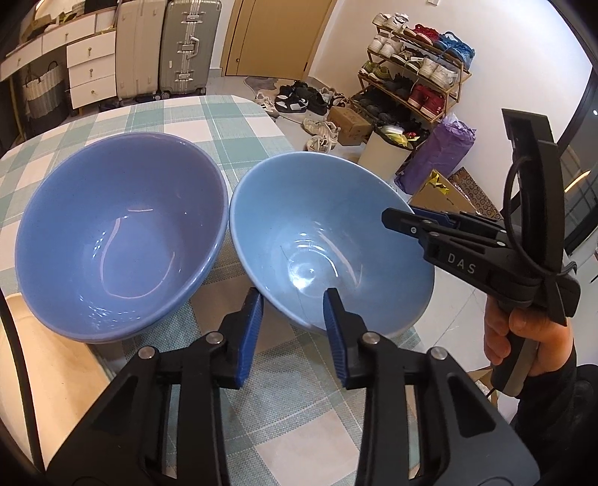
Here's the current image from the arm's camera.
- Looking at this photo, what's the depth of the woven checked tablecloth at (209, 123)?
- around 42.1 cm
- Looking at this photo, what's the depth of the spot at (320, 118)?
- around 185.2 cm
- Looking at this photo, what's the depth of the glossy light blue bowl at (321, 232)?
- around 26.9 cm
